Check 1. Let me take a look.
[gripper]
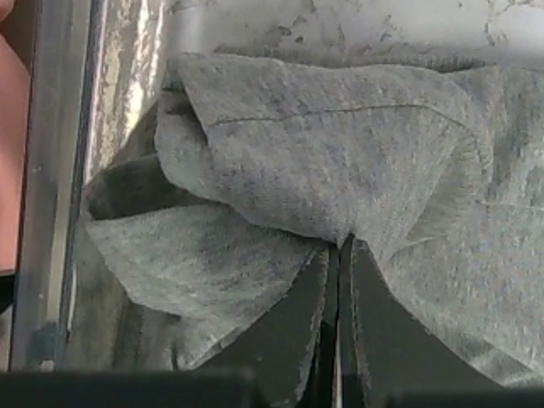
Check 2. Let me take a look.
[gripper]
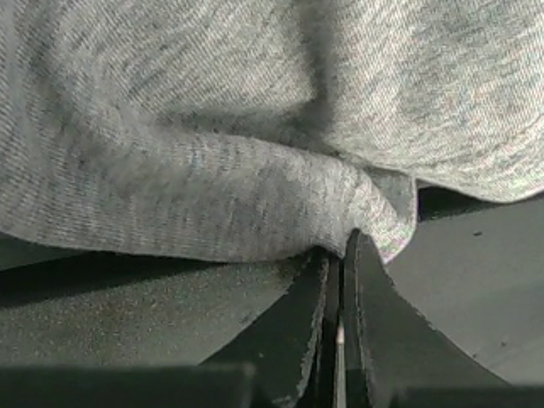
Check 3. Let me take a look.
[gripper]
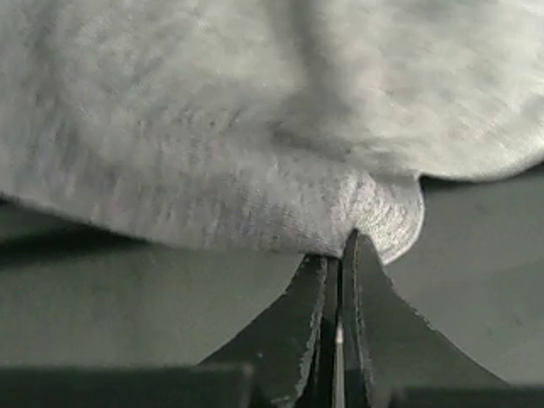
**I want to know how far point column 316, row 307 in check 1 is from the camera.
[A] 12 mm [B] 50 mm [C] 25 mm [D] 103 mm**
D

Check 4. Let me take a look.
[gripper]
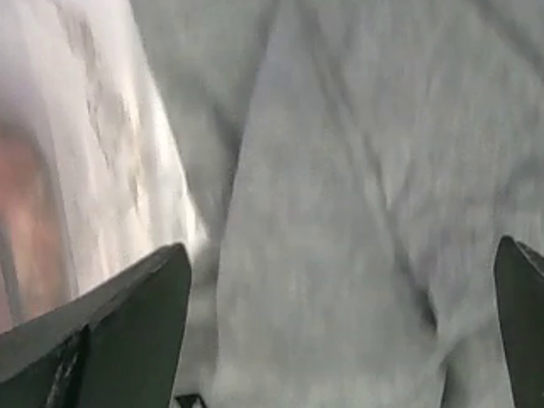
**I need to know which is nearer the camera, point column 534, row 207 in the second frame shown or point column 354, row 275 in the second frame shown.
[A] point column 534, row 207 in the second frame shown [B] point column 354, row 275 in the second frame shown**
B

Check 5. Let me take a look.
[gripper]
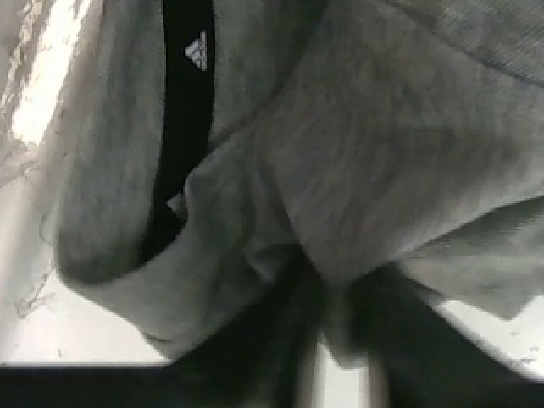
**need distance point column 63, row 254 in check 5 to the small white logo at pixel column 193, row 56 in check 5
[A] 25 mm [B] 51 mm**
B

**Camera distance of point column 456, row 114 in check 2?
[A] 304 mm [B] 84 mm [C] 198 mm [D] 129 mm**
D

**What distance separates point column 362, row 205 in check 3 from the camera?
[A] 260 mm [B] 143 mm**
B

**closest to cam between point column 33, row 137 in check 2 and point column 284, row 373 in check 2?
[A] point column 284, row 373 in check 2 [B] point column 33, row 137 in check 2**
A

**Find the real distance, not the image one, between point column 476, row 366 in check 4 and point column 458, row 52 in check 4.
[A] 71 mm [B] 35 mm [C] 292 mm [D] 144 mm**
D

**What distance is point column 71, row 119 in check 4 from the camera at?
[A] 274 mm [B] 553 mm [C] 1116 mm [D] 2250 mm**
A

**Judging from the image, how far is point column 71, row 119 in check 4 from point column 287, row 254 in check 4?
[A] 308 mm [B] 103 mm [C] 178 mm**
B

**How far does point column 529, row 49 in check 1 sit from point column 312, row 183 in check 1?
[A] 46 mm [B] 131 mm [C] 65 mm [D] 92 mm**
B

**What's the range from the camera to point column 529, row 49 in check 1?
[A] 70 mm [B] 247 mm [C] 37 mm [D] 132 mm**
B

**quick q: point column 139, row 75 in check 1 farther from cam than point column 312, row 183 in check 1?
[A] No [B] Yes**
B

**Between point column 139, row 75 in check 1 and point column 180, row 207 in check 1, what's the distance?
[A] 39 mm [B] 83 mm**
B

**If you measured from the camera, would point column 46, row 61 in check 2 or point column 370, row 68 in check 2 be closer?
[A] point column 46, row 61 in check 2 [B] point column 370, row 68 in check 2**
A

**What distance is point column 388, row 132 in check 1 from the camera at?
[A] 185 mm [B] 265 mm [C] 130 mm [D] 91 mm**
A

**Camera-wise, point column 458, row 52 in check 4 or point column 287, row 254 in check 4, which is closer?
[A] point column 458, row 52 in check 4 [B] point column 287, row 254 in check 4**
A

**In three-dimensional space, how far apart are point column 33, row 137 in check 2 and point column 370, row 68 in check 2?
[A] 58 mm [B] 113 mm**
A

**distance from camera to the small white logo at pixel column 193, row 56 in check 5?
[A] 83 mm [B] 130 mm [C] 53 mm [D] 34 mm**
B

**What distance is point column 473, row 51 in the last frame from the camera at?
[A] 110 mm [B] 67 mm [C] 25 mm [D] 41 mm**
A

